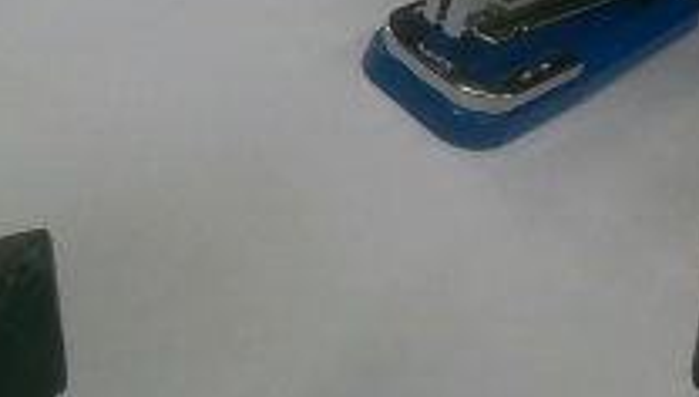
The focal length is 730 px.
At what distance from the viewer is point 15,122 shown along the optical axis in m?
0.207

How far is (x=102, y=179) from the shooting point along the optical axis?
0.197 m

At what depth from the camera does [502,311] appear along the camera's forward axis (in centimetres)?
18.5

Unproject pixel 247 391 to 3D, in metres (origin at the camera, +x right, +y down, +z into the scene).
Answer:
(-0.023, 0.043, 0.160)

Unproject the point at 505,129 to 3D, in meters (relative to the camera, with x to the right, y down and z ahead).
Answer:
(0.047, -0.021, 0.224)

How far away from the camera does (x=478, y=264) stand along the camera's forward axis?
0.638 feet

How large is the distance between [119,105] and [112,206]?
4.1 centimetres

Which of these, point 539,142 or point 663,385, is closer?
point 663,385

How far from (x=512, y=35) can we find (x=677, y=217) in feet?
0.236

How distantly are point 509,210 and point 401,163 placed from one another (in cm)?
3.4

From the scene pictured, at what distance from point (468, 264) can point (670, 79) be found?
0.404 ft

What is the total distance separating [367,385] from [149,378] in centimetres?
4.9

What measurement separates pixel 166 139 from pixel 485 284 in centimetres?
9.9

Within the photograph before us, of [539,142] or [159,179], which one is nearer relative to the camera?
[159,179]

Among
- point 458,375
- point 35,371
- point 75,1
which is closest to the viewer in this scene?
point 35,371

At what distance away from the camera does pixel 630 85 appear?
0.259 metres

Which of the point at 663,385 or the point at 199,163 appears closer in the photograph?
the point at 663,385

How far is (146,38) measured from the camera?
24.2 cm

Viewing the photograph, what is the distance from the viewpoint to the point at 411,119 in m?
0.231

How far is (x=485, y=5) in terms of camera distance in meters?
0.219

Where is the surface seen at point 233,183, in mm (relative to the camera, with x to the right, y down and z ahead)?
(-32, -4, 202)

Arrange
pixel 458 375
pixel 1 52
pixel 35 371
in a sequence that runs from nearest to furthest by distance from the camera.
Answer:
pixel 35 371 < pixel 458 375 < pixel 1 52

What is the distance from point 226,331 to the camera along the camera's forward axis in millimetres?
169
